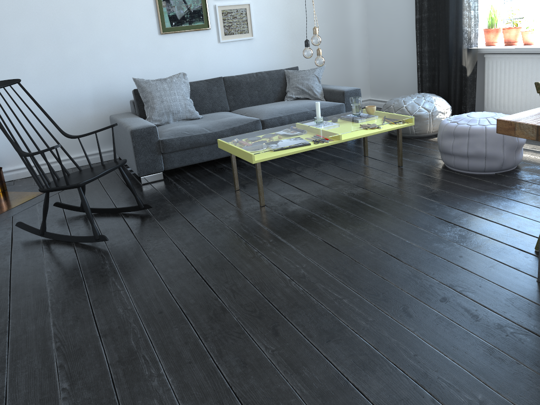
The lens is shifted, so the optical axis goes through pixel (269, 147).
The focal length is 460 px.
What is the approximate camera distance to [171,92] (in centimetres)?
438

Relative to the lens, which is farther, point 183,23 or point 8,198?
point 183,23

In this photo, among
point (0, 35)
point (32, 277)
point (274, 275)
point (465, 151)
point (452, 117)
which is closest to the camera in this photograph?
point (274, 275)

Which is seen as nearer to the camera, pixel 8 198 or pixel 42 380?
pixel 42 380

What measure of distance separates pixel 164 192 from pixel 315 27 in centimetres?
170

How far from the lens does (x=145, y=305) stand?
2127 mm

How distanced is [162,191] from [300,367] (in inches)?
90.2

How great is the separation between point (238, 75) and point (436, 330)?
145 inches

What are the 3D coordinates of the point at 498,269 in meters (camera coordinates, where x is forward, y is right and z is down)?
(2.13, 1.05, 0.56)

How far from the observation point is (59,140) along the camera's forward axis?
460 cm

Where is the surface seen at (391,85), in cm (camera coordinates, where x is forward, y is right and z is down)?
(593, 155, -79)

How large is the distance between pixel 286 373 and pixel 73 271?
4.72 feet

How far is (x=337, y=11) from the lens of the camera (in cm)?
586

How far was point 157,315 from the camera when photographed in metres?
2.04

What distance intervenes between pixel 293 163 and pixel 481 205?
1.67m

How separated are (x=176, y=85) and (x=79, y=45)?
1.05 meters

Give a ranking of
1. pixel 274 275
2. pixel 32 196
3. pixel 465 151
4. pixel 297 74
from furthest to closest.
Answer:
pixel 297 74
pixel 32 196
pixel 465 151
pixel 274 275

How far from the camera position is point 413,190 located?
319cm

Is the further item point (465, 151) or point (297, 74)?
point (297, 74)

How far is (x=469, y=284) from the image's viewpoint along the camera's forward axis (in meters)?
2.04

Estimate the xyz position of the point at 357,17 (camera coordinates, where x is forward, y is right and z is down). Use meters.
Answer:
(6.01, 1.13, -1.68)

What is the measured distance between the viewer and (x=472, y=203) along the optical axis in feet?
9.44

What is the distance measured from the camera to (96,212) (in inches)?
132
